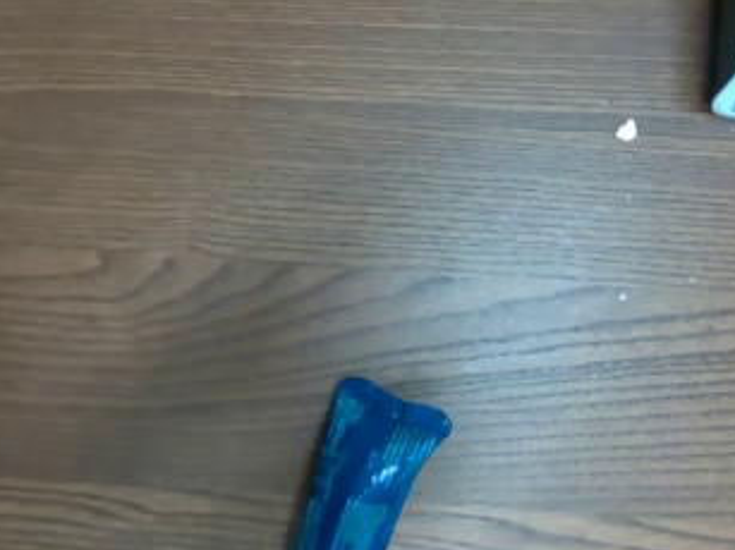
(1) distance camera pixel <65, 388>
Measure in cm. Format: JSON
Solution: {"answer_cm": 41.2}
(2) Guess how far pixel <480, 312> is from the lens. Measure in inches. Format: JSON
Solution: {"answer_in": 16.2}
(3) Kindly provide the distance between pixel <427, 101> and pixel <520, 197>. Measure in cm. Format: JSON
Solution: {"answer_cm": 7.2}
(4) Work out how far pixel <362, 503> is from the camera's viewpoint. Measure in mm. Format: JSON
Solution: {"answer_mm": 369}
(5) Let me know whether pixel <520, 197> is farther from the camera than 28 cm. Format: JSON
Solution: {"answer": true}
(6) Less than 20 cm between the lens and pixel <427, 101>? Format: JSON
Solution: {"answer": false}
